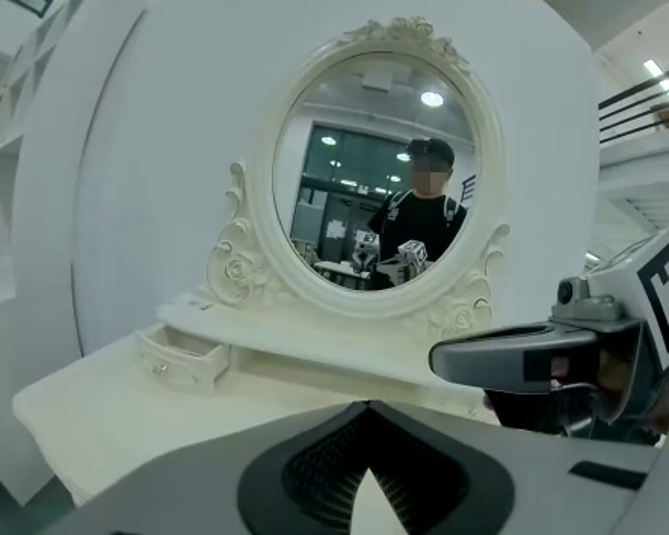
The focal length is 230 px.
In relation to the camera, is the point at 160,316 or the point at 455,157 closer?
the point at 160,316

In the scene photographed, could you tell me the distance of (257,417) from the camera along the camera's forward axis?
12.42 inches

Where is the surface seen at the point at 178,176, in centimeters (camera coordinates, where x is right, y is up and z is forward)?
(-39.7, 23.9, 52.2)

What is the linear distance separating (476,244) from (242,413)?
55.3cm

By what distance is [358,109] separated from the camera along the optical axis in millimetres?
475

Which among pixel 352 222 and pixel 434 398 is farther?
pixel 352 222

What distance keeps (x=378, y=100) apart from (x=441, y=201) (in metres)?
0.28

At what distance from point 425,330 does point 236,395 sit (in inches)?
15.97

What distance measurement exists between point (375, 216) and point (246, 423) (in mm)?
468

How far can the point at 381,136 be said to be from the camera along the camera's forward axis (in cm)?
48.0

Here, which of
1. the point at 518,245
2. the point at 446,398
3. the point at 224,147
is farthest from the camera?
the point at 224,147

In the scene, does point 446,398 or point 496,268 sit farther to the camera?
point 496,268

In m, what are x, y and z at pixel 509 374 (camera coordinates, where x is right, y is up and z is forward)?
(0.100, -0.060, 0.099)

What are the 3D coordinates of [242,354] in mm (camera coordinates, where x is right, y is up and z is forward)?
(-191, -173, 434)

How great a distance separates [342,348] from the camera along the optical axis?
1.422 ft

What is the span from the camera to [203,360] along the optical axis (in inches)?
12.93

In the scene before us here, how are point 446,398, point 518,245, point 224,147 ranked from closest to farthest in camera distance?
point 446,398 < point 518,245 < point 224,147

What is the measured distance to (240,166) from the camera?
467 millimetres

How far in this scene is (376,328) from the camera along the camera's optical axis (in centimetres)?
47.9

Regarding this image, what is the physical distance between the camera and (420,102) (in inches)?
17.77

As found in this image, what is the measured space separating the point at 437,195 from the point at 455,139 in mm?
143

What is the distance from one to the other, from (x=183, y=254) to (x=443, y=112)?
2.313 feet

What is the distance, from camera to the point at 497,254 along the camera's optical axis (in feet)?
1.40
